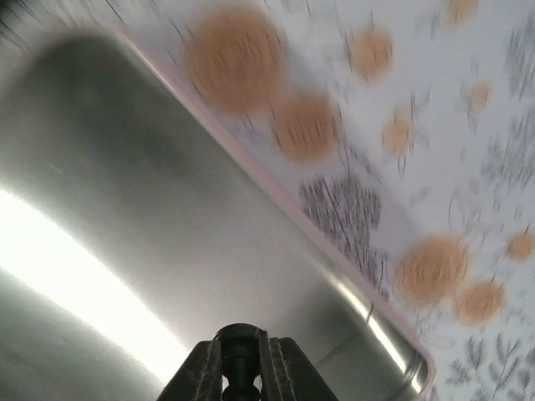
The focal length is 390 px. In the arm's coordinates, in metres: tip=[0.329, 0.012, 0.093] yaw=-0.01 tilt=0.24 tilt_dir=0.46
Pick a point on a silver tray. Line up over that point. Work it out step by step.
Silver tray: at (81, 218)
Where the gripper would land: (248, 360)
Error right in the picture: about -0.052 m
Error up in the picture: about 0.013 m
Picture right, in the arm's axes = (cos(yaw), sin(yaw)) = (cos(-0.01), sin(-0.01)) = (1.000, -0.010)
Picture up, in the arm's axes = (-sin(yaw), cos(yaw)) = (0.010, 1.000)
Move = error right * picture right + error up * picture up = -0.052 * (1.000, -0.010) + 0.013 * (0.010, 1.000) = (-0.052, 0.014) m
New position = tip + move = (0.329, 0.012) + (-0.052, 0.014) = (0.277, 0.026) m
Distance to move = sqrt((-0.052)^2 + 0.014^2) = 0.054 m
Lined up to begin with (within 0.02 m)? 0.054 >= 0.02, so no
